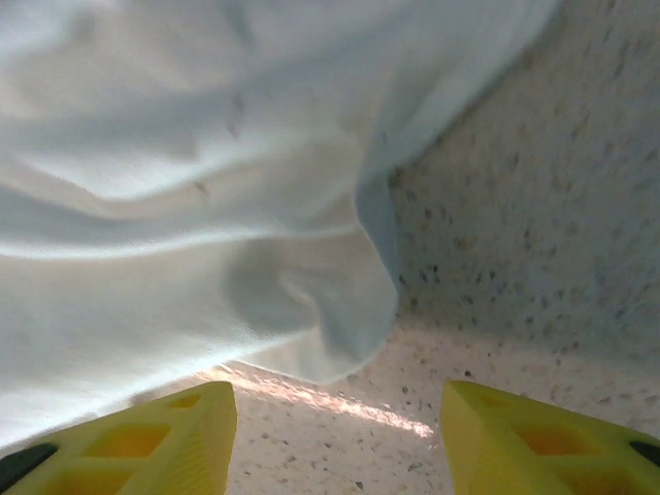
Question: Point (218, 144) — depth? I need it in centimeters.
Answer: around 13.1 cm

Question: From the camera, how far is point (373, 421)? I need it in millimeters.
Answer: around 137 mm

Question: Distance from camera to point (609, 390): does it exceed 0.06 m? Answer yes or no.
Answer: yes

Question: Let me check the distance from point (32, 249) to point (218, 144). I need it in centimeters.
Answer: around 8.5 cm

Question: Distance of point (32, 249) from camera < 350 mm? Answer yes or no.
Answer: yes

